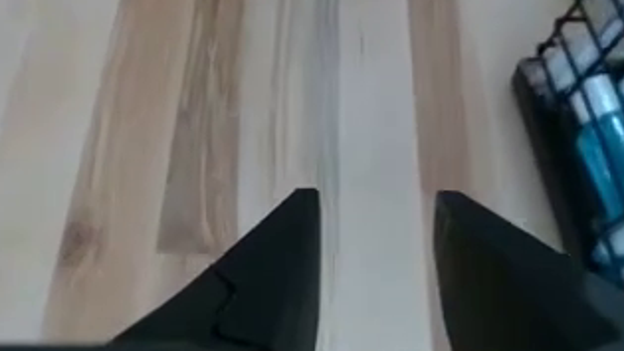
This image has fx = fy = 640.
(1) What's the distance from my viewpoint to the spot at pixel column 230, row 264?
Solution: In camera coordinates, the spot at pixel column 230, row 264 has a depth of 7.9 centimeters.
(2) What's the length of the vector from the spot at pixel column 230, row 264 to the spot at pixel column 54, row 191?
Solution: From the spot at pixel column 230, row 264 to the spot at pixel column 54, row 191 it is 26.2 centimeters.
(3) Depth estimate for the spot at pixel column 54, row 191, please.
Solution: The depth at the spot at pixel column 54, row 191 is 31.4 centimeters.
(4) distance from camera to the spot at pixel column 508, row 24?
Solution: In camera coordinates, the spot at pixel column 508, row 24 has a depth of 40.6 centimeters.
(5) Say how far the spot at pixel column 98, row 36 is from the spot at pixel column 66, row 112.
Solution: Taking depth into account, the spot at pixel column 98, row 36 and the spot at pixel column 66, row 112 are 5.1 centimeters apart.
